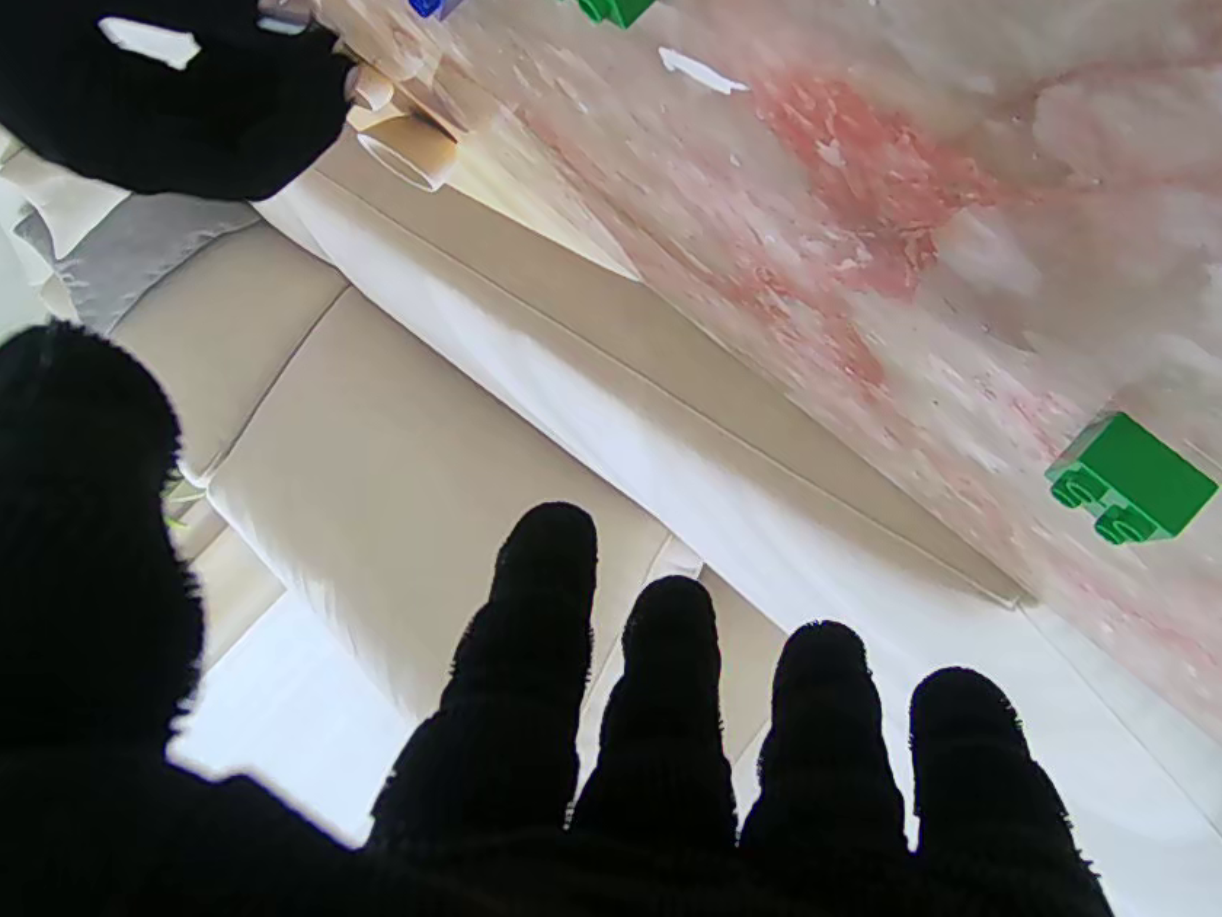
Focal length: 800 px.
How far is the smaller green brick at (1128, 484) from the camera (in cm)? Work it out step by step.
Physical size: about 3.2 cm
Edge pixels: (1095, 526), (1163, 442)
Apparent size = sqrt((1163 - 1095)^2 + (526 - 442)^2) = 108 px
Depth = focal length * physical size / apparent size = 800 * 3.2 / 108 = 23.7 cm
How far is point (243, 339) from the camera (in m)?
0.689
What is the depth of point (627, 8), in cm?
21.5
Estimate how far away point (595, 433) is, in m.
0.580
